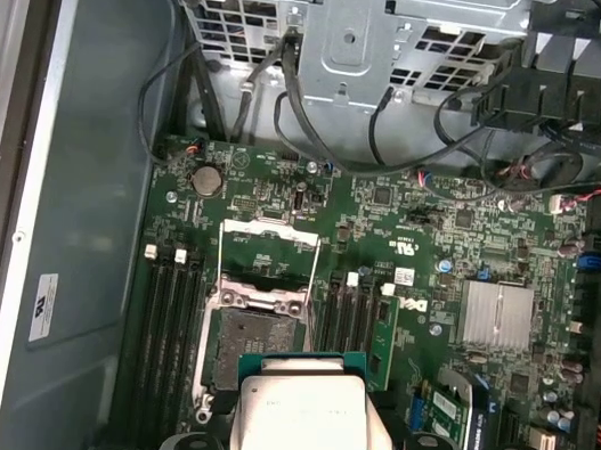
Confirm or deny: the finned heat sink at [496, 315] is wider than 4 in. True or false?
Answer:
false
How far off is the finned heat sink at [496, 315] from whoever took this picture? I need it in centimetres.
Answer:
30 cm.
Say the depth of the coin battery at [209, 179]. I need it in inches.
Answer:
Approximately 12 in.
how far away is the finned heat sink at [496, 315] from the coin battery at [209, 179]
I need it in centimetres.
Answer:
Roughly 21 cm.
